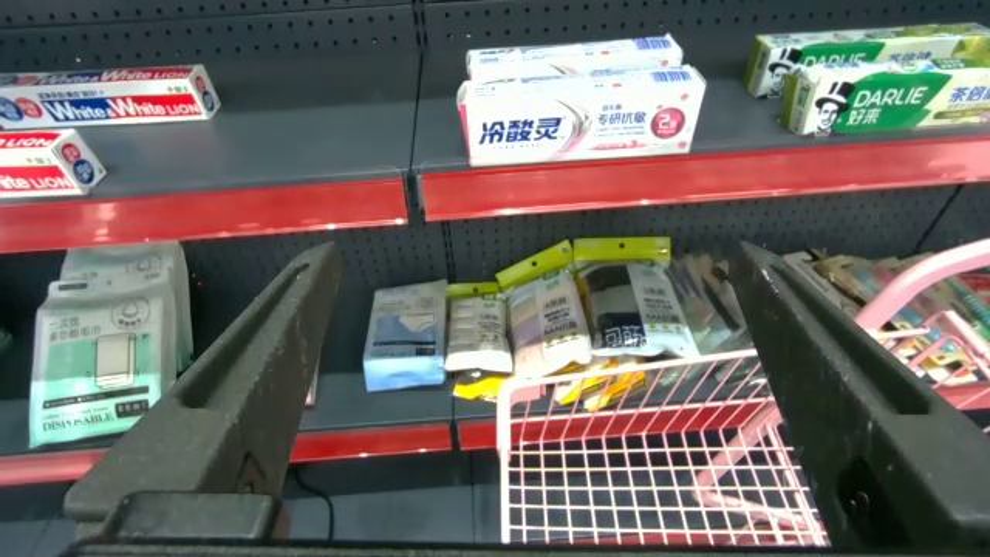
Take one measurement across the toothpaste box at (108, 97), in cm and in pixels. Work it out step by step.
Actual size ≈ 5.0 cm
Edge pixels: (107, 71), (110, 123)
Apparent size = √((110 - 107)² + (123 - 71)²) = 52 px
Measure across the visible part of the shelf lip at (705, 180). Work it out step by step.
Actual size ≈ 3.9 cm
Edge pixels: (704, 153), (707, 200)
Apparent size = √((707 - 704)² + (200 - 153)²) = 47 px
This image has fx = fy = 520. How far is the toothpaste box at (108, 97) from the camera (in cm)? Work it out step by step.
Distance = focal length · actual size / apparent size = 520 · 5.0 / 52 = 50.0 cm
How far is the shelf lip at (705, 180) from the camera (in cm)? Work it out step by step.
Distance = focal length · actual size / apparent size = 520 · 3.9 / 47 = 43.1 cm
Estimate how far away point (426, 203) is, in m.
0.430
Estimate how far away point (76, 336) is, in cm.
74.5
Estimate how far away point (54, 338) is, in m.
0.743
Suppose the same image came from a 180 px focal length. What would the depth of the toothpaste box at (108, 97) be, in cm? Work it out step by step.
Distance = focal length · actual size / apparent size = 180 · 5.0 / 52 = 17.3 cm
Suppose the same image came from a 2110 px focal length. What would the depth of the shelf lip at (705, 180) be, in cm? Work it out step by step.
Distance = focal length · actual size / apparent size = 2110 · 3.9 / 47 = 175.1 cm
